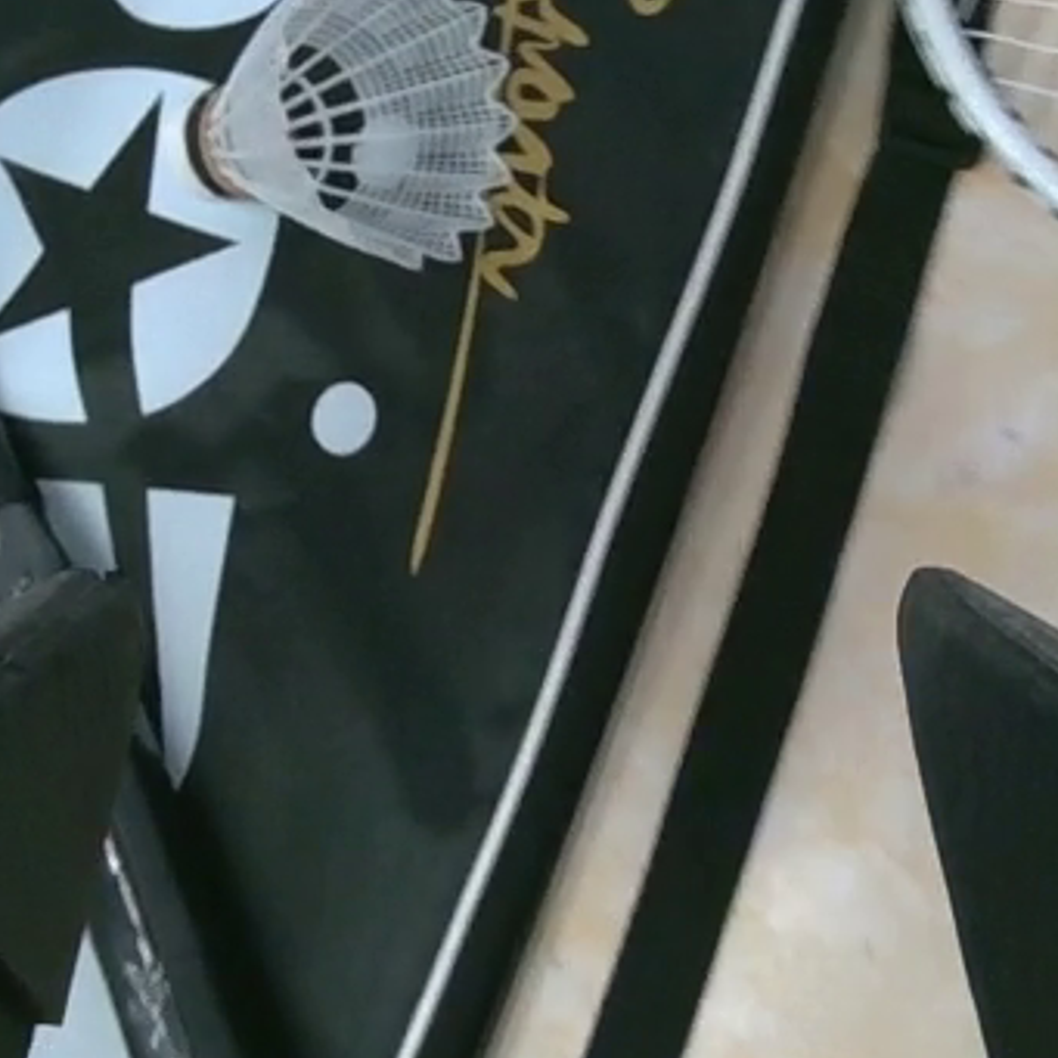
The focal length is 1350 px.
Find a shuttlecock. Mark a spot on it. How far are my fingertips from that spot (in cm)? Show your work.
Where the fingertips would meet: pixel (508, 599), depth ≈ 14.9 cm
Shuttlecock: pixel (345, 131), depth ≈ 29.8 cm
Forward = object depth - fingertip depth = 29.8 - 14.9 = 14.9 cm
Right of the fingertips ≈ -4.0 cm
Down from the fingertips ≈ -8.3 cm
Distance = √(forward² + right² + down²) = √(14.9² + (-4.0)² + (-8.3)²) = 17.5 cm
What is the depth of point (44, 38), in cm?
34.6
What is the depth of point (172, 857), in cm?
27.8
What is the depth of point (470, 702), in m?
0.28
